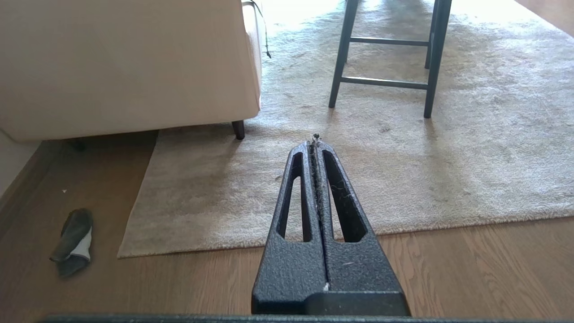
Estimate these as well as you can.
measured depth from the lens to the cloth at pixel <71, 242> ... 82.6 centimeters
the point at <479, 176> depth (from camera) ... 89.4 centimeters
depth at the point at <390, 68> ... 132.3 centimeters
